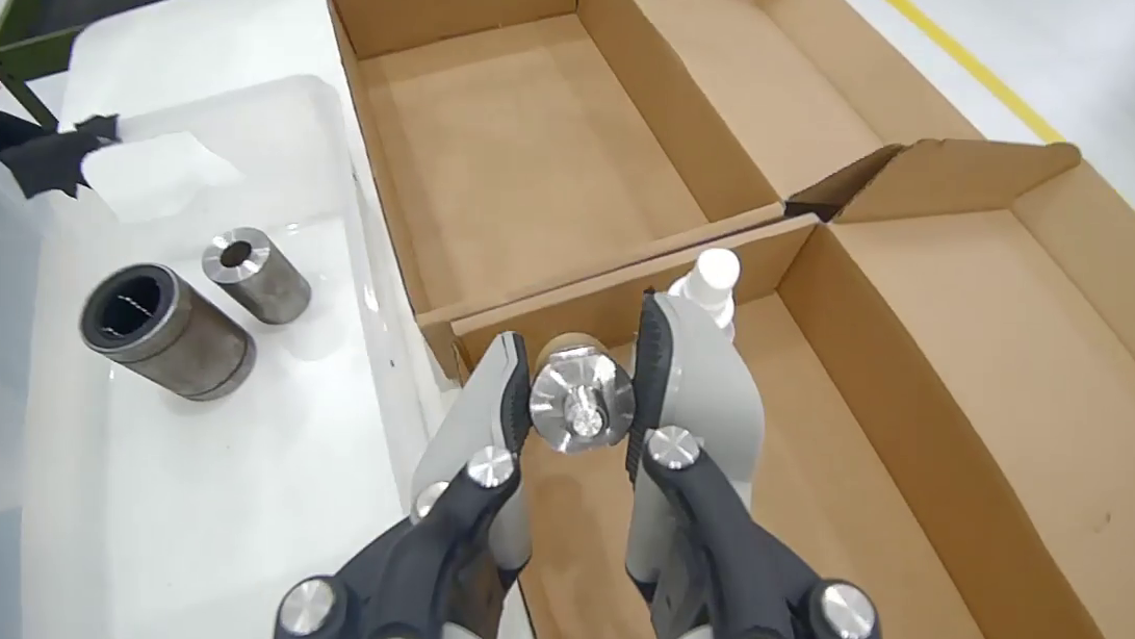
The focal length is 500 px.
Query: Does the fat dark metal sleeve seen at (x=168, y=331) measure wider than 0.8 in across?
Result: yes
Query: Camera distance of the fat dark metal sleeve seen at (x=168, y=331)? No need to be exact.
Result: about 9 in
